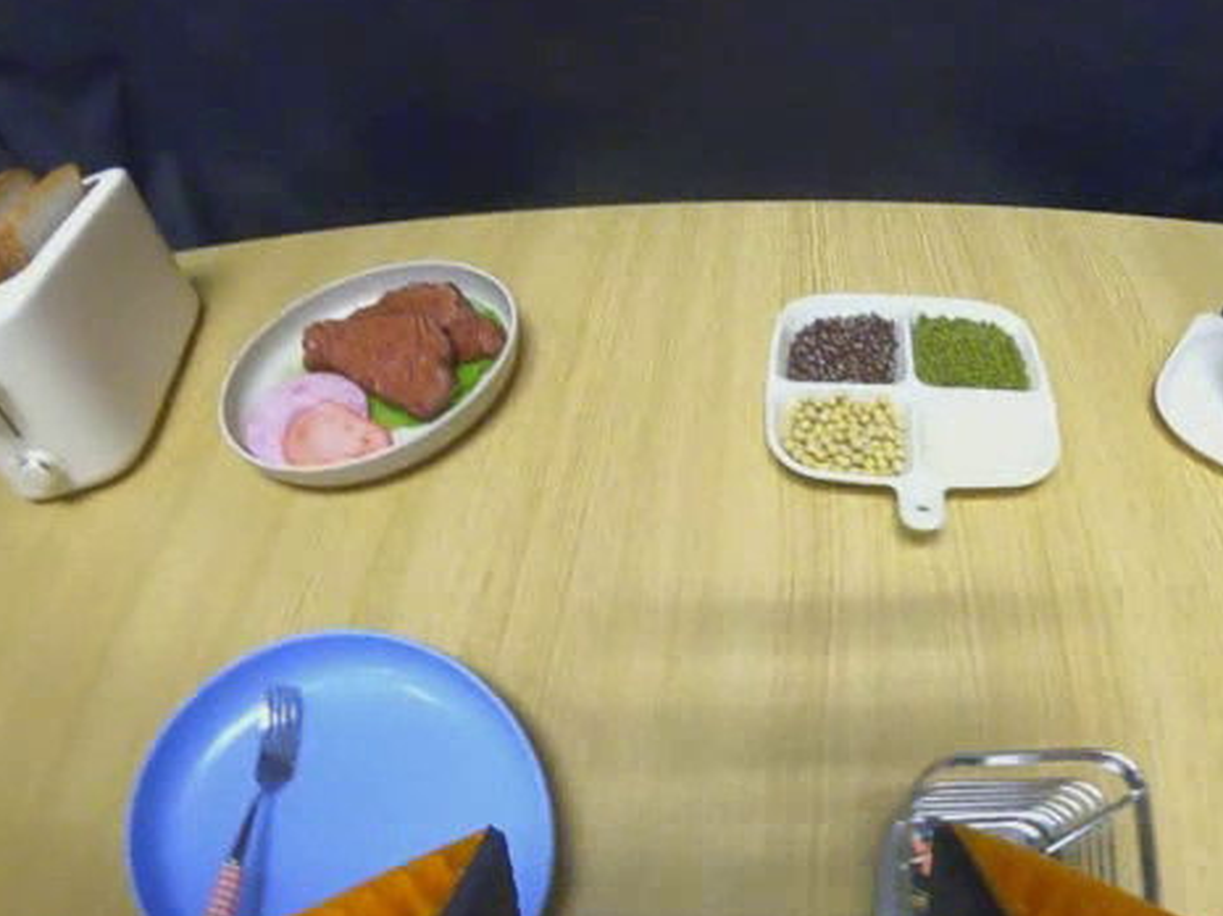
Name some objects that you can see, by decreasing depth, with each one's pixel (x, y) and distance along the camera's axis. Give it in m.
1. bowl of food: [374, 372], 0.485 m
2. brown meat piece: [406, 361], 0.482 m
3. white divided tray: [956, 438], 0.421 m

